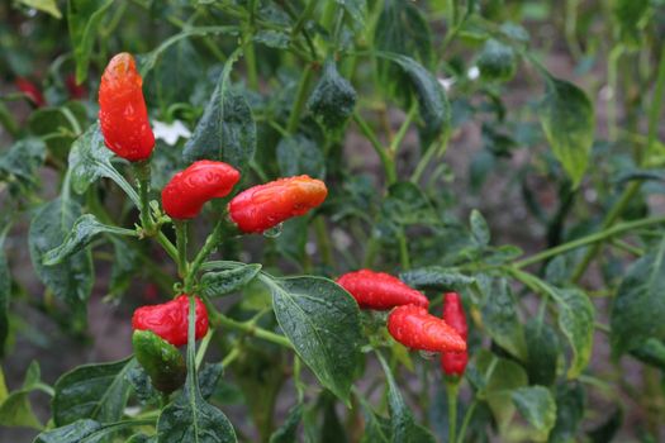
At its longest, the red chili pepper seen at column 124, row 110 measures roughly 3.6 cm.
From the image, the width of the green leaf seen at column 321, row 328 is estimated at 2.6 cm.
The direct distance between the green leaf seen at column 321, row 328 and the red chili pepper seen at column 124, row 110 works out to 10.2 cm.
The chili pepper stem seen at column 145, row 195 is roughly 0.3 cm across.
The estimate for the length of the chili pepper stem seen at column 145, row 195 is 2.5 cm.
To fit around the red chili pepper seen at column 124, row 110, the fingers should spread 1.5 cm.
